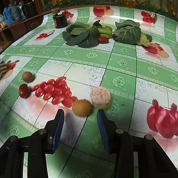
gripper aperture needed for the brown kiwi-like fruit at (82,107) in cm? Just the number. 2.7
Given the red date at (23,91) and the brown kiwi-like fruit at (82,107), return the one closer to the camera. brown kiwi-like fruit
